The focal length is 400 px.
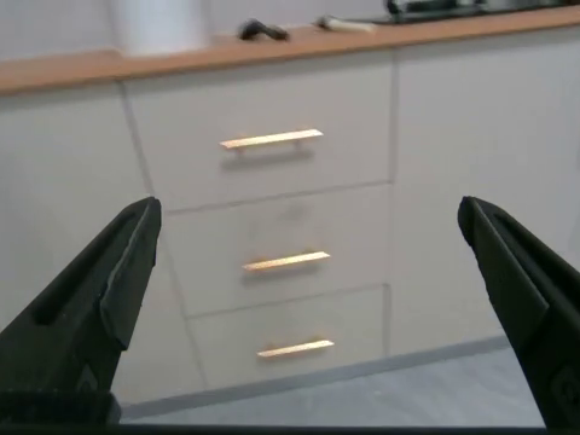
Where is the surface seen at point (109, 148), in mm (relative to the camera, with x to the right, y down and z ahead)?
(-254, -97, 543)

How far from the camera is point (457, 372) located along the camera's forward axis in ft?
3.063

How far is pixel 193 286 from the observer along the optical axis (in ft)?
2.216

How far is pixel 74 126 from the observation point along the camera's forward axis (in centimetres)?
52.1

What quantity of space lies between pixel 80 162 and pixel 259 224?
0.277m

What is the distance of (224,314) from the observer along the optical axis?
2.343ft

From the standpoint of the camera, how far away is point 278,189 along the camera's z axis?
0.619 meters

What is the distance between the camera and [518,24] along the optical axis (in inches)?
21.92

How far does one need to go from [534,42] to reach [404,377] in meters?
0.729

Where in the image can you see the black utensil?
(260, 29)

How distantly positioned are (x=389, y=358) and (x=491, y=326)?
9.37 inches

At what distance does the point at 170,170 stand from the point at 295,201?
19.7cm

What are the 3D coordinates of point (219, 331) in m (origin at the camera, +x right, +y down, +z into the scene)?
(-0.133, 0.213, 0.731)

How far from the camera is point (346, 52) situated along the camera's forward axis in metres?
0.536

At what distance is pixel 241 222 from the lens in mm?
634

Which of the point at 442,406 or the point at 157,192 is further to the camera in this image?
the point at 442,406
